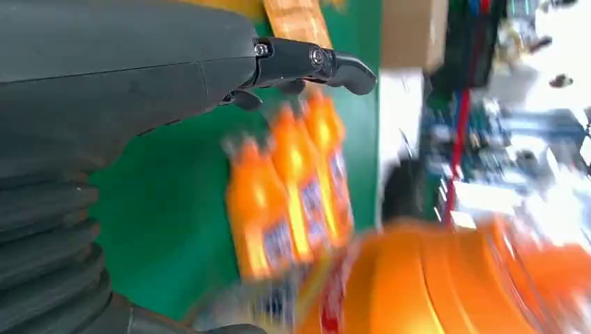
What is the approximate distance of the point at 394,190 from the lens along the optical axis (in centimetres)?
101.1

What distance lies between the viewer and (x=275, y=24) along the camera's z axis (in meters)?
0.387

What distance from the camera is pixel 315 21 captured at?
43.2 cm

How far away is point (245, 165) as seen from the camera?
1.129 ft

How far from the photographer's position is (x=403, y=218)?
1.029 metres

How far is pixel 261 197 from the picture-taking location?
1.153 ft

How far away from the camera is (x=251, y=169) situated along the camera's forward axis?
1.131 feet

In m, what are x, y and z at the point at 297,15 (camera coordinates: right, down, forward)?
(-0.004, -0.212, 0.410)

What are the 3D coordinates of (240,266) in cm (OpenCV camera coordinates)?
(-7.9, 12.9, 39.1)

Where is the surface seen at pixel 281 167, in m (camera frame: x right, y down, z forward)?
(-0.026, -0.002, 0.400)

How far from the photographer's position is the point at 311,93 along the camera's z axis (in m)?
0.441

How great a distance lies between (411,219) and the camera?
3.404 ft
